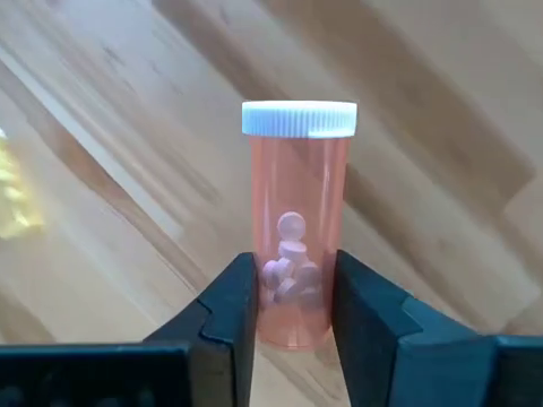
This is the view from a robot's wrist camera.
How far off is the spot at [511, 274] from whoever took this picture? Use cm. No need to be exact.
21 cm
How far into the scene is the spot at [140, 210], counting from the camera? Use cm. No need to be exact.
21 cm
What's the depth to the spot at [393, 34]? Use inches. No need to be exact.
8 in
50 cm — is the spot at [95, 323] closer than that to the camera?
Yep
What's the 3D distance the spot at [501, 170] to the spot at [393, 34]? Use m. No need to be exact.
0.10 m
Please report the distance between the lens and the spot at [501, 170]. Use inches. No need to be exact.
8 in
